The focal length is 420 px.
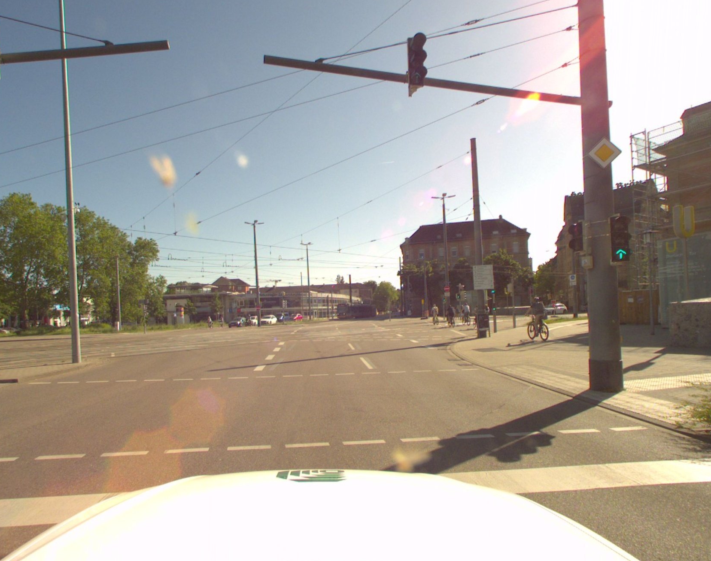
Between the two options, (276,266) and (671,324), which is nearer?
(671,324)

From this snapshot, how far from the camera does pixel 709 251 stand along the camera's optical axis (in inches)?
794

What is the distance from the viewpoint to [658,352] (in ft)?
41.8

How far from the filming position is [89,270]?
59301 millimetres

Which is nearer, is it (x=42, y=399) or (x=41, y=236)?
(x=42, y=399)

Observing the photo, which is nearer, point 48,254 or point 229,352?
point 229,352

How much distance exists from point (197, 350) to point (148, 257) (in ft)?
210

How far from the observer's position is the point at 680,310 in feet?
46.0

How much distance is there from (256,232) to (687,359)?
49.3 meters

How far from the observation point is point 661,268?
2164cm

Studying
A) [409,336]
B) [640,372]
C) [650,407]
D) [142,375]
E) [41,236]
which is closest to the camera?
[650,407]

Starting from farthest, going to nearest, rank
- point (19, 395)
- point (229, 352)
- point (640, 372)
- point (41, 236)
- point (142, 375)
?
point (41, 236) > point (229, 352) > point (142, 375) > point (640, 372) > point (19, 395)

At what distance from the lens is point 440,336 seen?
24.8 m

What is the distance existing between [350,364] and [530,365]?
16.2 ft

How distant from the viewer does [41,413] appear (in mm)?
6130

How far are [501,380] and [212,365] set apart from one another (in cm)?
843

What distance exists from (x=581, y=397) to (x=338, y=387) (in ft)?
14.5

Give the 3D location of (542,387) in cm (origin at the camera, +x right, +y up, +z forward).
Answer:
(367, -215, 873)

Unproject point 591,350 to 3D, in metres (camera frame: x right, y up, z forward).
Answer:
(4.36, -1.34, 8.37)

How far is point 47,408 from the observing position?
6.51 meters

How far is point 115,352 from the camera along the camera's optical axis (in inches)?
720

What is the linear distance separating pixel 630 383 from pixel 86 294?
2736 inches

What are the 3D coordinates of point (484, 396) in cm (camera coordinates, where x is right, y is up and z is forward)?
(226, -210, 774)
